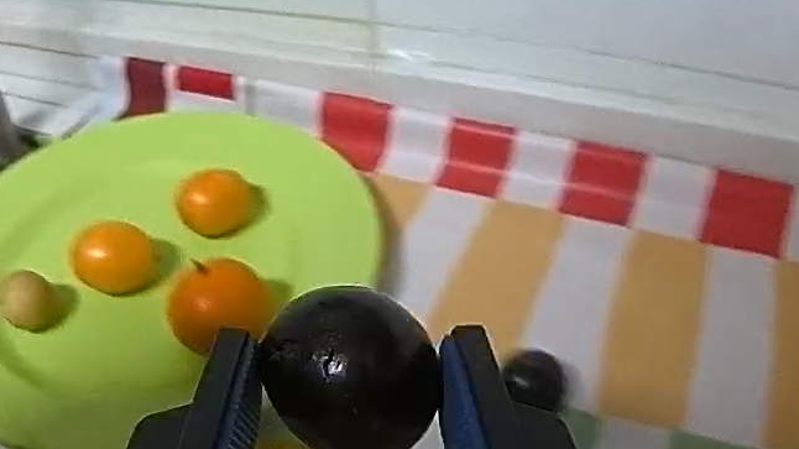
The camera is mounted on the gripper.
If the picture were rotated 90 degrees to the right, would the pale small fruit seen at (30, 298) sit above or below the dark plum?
above
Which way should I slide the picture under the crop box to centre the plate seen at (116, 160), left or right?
right
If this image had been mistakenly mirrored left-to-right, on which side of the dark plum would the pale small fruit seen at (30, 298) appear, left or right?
right
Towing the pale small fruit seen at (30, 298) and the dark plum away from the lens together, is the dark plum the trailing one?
yes
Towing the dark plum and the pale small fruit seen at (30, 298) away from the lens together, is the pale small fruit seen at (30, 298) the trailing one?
no
